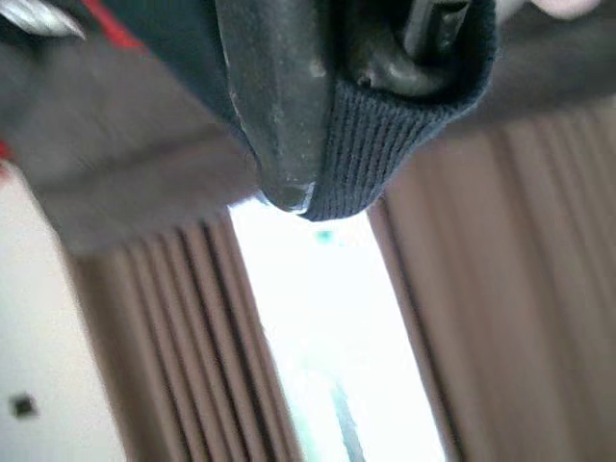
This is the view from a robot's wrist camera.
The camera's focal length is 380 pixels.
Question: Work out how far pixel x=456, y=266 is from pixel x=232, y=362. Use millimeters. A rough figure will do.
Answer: approximately 748 millimetres

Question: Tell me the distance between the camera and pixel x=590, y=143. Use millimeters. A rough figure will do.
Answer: approximately 1073 millimetres

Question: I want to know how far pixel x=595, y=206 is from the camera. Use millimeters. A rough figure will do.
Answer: approximately 1085 millimetres

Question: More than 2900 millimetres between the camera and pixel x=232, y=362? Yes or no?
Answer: no

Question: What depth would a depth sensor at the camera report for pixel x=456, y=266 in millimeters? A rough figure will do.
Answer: approximately 1144 millimetres

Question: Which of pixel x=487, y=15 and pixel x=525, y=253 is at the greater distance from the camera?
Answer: pixel x=525, y=253

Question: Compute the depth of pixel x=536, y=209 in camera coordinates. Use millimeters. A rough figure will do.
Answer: approximately 1104 millimetres

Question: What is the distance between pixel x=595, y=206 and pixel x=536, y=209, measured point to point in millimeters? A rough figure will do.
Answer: approximately 157 millimetres

